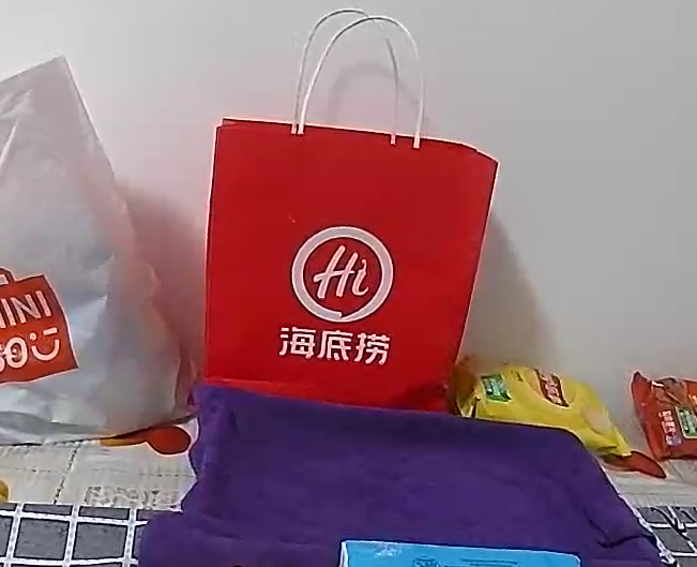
From the viewpoint of this photo, the point at x=505, y=103 is 26 inches away.
Comparing the point at x=669, y=300 with the point at x=460, y=434, the nearer to the camera is the point at x=460, y=434.
The camera is separated from the point at x=694, y=523 by 21 inches.
The straight-line distance between the point at x=187, y=152 and the point at x=460, y=434 is 15 inches.
The point at x=115, y=117 appears at a camera distance of 24 inches.
The real-world distance between the point at x=694, y=523 and the point at x=115, y=117 is approximately 26 inches.
The distance from the point at x=293, y=271 to the point at x=669, y=300 is 19 inches.
From where the picture was taken, the point at x=187, y=152 is about 25 inches away.
